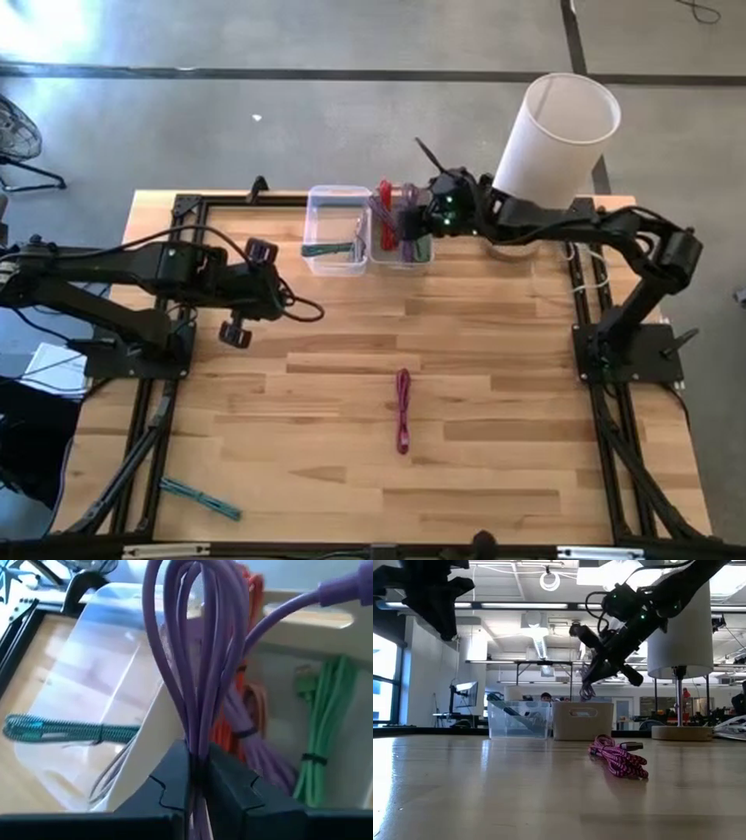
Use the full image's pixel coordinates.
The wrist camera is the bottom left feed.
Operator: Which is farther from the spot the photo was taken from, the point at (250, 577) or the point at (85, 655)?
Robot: the point at (85, 655)
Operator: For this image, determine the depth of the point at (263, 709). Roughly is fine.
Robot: The depth is 9 in.
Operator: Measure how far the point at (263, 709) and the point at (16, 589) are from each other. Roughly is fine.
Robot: Looks like 126 in.
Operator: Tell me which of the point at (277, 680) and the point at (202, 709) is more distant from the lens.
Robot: The point at (277, 680), by depth.
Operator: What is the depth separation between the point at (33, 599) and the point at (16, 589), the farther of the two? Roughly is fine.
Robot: I'd say 85 in.
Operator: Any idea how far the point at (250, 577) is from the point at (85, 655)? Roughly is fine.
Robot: Around 11 in.
